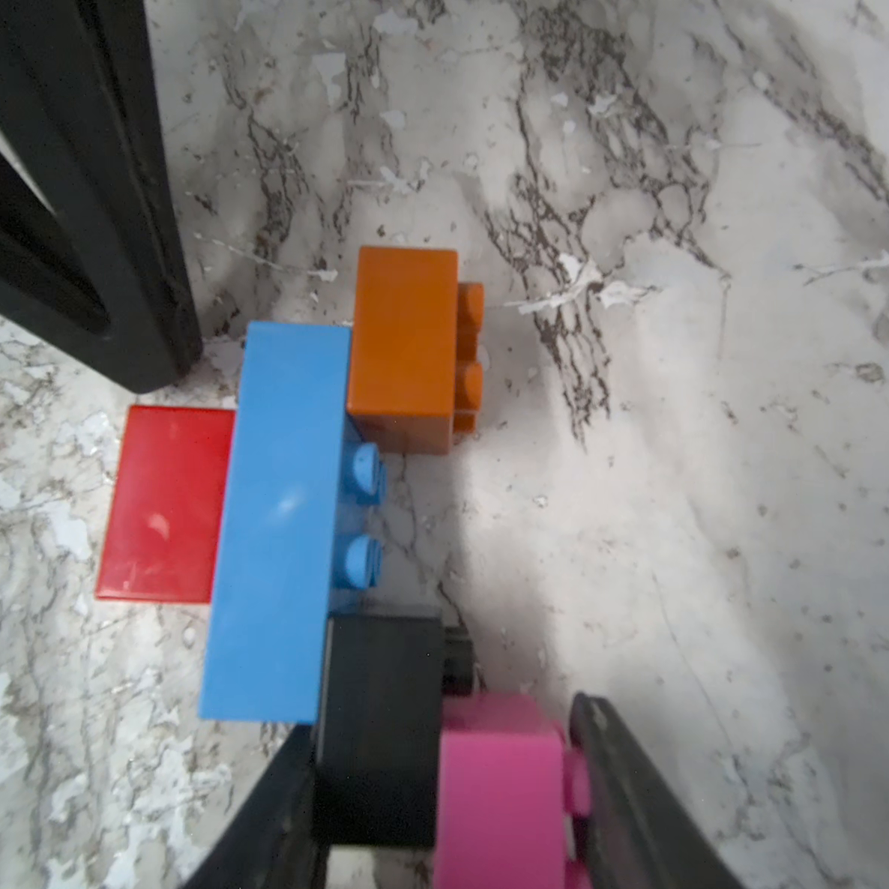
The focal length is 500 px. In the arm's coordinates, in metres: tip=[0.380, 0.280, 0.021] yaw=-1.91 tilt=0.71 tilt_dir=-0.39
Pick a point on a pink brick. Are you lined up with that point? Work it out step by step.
Pink brick: pixel (498, 785)
Where the gripper would land if it went straight down: (446, 734)
Error right in the image ≈ 0.007 m
Error up in the image ≈ -0.001 m
Image right, in the arm's axes = (cos(yaw), sin(yaw)) = (cos(-1.91), sin(-1.91)) = (-0.333, -0.943)
Image up, in the arm's axes = (-sin(yaw), cos(yaw)) = (0.943, -0.333)
Move = error right × image right + error up × image up = 0.007 × (-0.333, -0.943) + (-0.001) × (0.943, -0.333) = (-0.003, -0.006) m
New position = tip + move = (0.380, 0.280) + (-0.003, -0.006) = (0.377, 0.274) m
Length of the move = √((-0.003)² + (-0.006)²) = 0.007 m
Lined up (within 0.02 m)? 0.007 < 0.02, so yes
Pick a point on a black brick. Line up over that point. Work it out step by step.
Black brick: pixel (378, 740)
Where the gripper would land if it went straight down: (446, 734)
Error right in the image ≈ -0.012 m
Error up in the image ≈ 0.004 m
Image right, in the arm's axes = (cos(yaw), sin(yaw)) = (cos(-1.91), sin(-1.91)) = (-0.333, -0.943)
Image up, in the arm's axes = (-sin(yaw), cos(yaw)) = (0.943, -0.333)
Move = error right × image right + error up × image up = -0.012 × (-0.333, -0.943) + 0.004 × (0.943, -0.333) = (0.008, 0.010) m
New position = tip + move = (0.380, 0.280) + (0.008, 0.010) = (0.388, 0.290) m
Length of the move = √(0.008² + 0.010²) = 0.013 m
Lined up already (within 0.02 m)? 0.013 < 0.02, so yes
